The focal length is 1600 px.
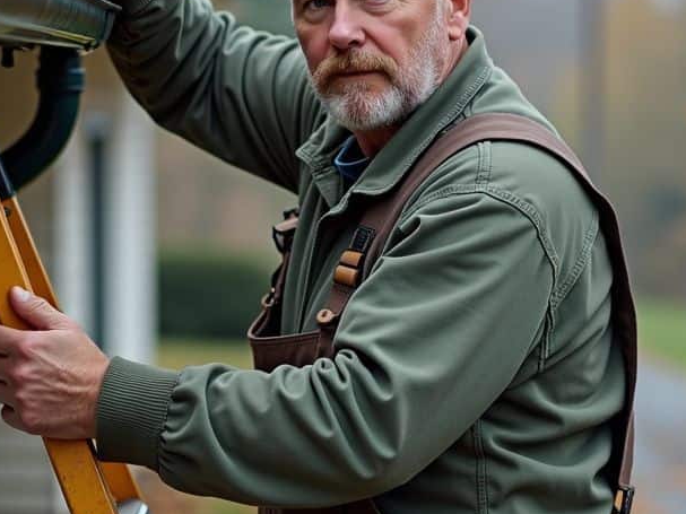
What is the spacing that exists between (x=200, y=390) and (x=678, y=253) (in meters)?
40.4

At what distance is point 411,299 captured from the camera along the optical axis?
97.2 inches

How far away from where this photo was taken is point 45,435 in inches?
99.9

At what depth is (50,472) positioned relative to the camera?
8.88 m

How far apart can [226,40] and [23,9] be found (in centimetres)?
129

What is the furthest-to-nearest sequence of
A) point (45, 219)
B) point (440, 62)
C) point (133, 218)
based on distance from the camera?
point (133, 218) > point (45, 219) > point (440, 62)

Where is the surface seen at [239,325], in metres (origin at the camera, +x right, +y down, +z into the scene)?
(-1.57, 1.04, 24.41)

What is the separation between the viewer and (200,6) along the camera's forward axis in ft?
11.1

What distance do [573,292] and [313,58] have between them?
619 millimetres

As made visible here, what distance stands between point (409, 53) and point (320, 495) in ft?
2.66

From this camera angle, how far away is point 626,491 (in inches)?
116

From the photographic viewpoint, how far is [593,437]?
2.89 metres

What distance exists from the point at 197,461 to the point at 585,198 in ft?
2.63

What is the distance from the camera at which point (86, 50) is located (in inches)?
119

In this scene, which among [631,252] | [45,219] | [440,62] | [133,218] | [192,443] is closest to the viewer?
[192,443]

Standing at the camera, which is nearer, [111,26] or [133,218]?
[111,26]

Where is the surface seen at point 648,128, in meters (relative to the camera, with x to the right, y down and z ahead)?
(8.23, -3.47, 42.55)

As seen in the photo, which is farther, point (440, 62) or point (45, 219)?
point (45, 219)

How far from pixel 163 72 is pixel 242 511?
24.0ft

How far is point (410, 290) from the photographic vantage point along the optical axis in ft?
8.13

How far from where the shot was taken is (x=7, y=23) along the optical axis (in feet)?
6.94

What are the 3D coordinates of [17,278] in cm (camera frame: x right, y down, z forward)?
(-52, 3, 260)

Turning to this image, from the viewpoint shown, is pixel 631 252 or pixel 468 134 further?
pixel 631 252
